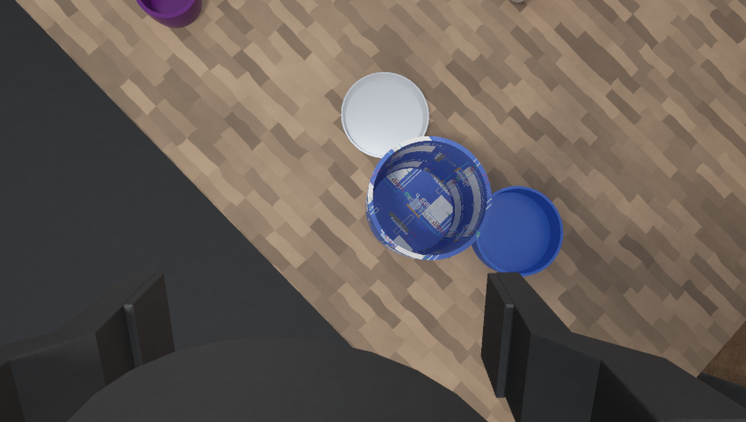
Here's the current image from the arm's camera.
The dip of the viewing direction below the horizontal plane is 84 deg.
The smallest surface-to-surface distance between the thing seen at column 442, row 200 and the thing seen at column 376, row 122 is 0.7 cm.
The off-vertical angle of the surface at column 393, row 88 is 90 deg.
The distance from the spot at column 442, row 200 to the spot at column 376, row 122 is 9.7 cm.
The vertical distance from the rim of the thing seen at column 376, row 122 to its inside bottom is 1.0 cm.
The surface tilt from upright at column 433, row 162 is 2 deg.
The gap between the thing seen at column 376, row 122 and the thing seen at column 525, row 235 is 8.1 cm.
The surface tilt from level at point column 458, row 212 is 87 deg.
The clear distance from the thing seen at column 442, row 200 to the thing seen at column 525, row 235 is 1.2 cm.
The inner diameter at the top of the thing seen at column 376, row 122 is 8.0 cm.
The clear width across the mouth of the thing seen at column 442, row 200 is 8.6 cm.
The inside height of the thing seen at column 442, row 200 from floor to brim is 9.8 cm.
